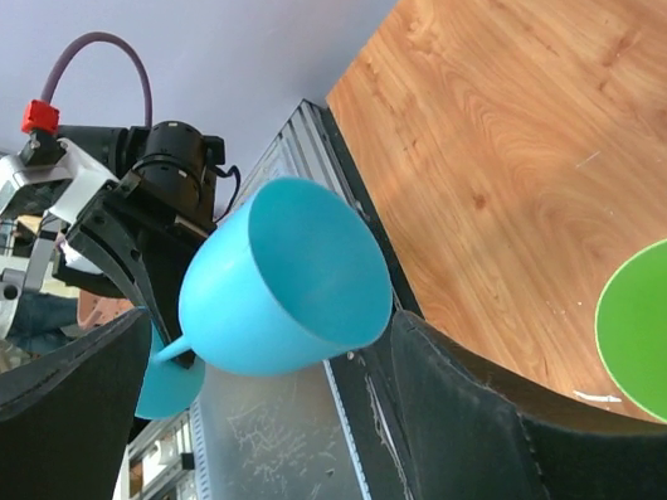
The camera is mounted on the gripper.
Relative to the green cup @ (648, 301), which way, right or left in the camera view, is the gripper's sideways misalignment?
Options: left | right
left
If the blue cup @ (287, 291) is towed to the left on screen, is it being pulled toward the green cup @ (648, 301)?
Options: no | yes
no
